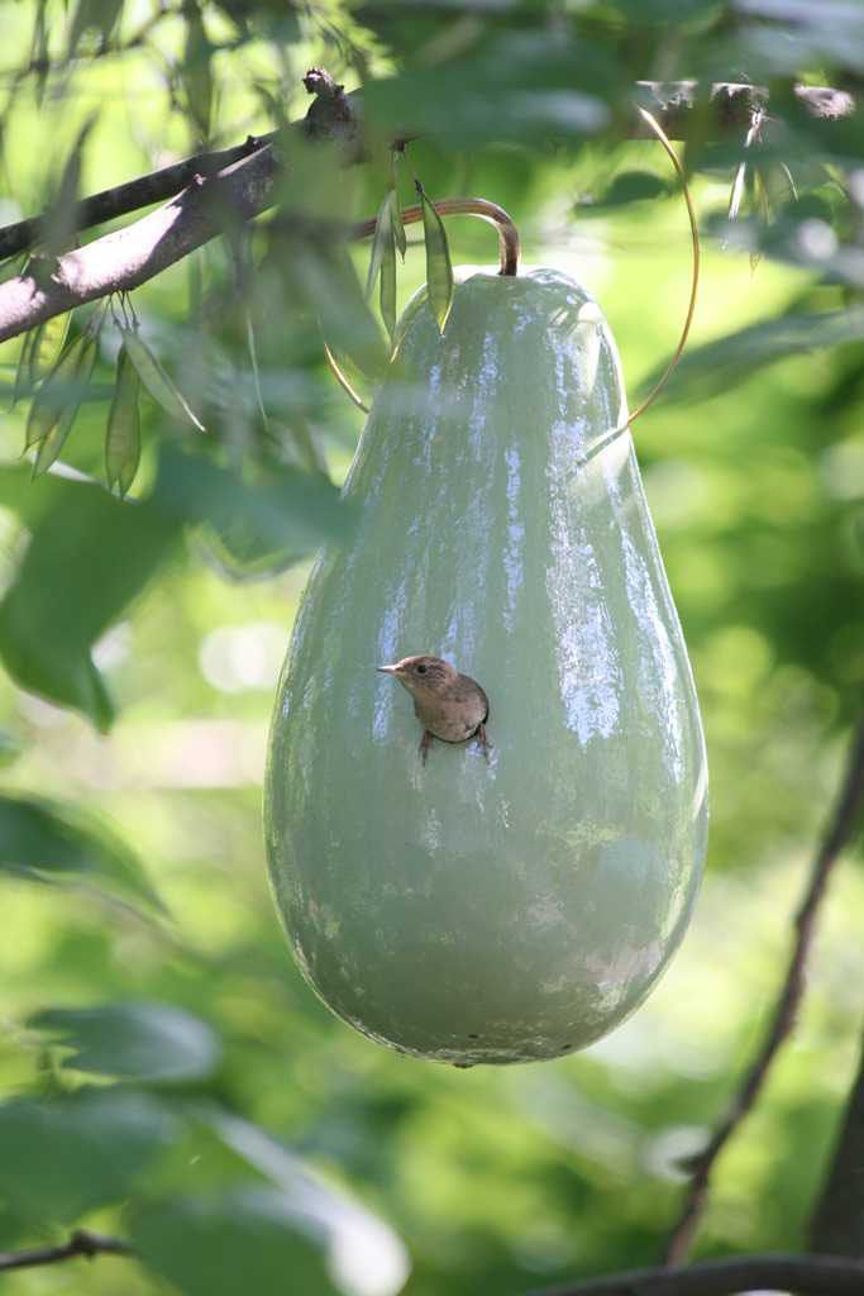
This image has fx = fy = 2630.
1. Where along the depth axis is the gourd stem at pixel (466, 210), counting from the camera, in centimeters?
approx. 108.8 centimeters
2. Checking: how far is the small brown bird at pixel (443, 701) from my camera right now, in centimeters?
approx. 101.8 centimeters
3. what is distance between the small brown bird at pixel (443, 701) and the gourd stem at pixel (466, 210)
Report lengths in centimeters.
approx. 21.4 centimeters
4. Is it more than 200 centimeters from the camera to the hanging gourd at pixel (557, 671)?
no
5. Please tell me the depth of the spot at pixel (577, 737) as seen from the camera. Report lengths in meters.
approx. 1.046 meters
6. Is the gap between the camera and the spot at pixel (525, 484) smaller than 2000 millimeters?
yes
